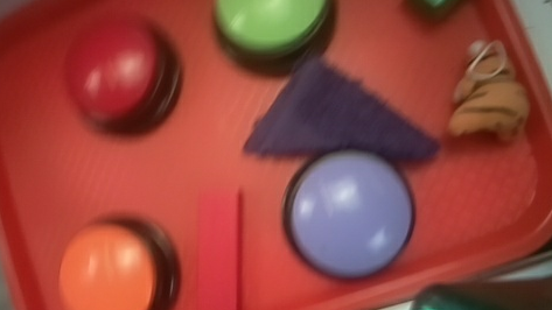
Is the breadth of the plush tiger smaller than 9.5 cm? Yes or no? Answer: yes
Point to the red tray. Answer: (43, 195)
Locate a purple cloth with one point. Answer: (341, 120)
